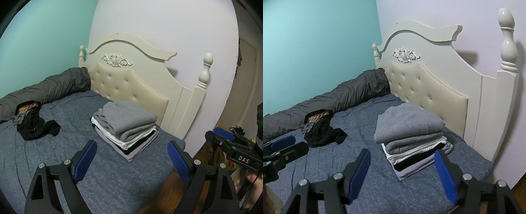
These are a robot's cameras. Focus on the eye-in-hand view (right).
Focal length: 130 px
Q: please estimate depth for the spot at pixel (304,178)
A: 0.498 m
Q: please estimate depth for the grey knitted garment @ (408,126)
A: 0.437 m
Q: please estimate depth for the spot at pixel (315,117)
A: 1.085 m
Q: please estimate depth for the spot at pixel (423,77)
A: 0.706 m
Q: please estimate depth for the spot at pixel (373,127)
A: 0.854 m
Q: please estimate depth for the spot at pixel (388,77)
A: 1.231 m
